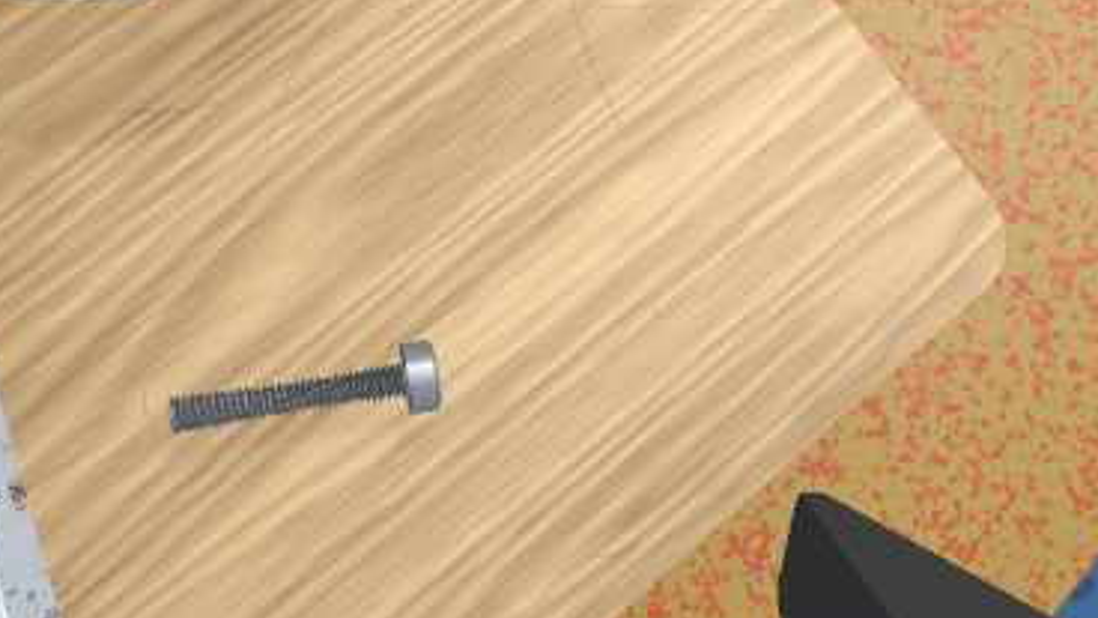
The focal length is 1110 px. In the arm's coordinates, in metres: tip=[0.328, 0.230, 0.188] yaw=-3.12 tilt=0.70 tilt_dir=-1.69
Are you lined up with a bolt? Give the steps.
Bolt: at (317, 392)
Spot straight below the gripper: (337, 464)
Offset right in the picture ≈ -0.004 m
Offset up in the picture ≈ 0.015 m
Picture right, in the arm's axes = (cos(yaw), sin(yaw)) = (cos(-3.12), sin(-3.12)) = (-1.000, -0.022)
Picture up, in the arm's axes = (-sin(yaw), cos(yaw)) = (0.022, -1.000)
Move = offset right * picture right + offset up * picture up = -0.004 * (-1.000, -0.022) + 0.015 * (0.022, -1.000) = (0.004, -0.015) m
Goal = tip + move = (0.328, 0.230) + (0.004, -0.015) = (0.332, 0.215) m
Length of the move = sqrt(0.004^2 + (-0.015)^2) = 0.016 m
Lined up (within 0.02 m)? 0.016 < 0.02, so yes
